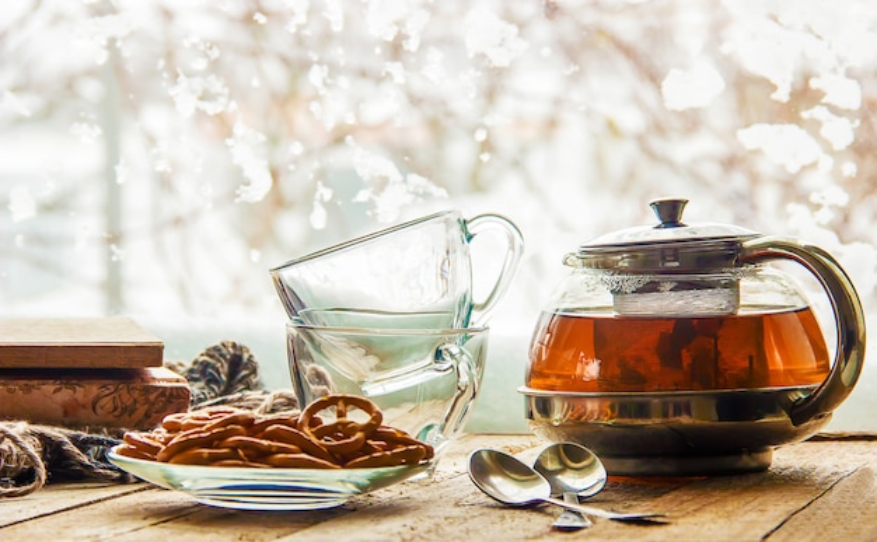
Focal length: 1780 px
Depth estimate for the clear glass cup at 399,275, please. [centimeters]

Around 87.3 centimeters.

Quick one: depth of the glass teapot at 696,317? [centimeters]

The glass teapot at 696,317 sits about 82.5 centimeters away.

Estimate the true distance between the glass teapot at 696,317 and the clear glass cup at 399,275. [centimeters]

Looks like 14.8 centimeters.

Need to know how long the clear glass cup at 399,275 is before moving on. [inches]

Probably 4.7 inches.

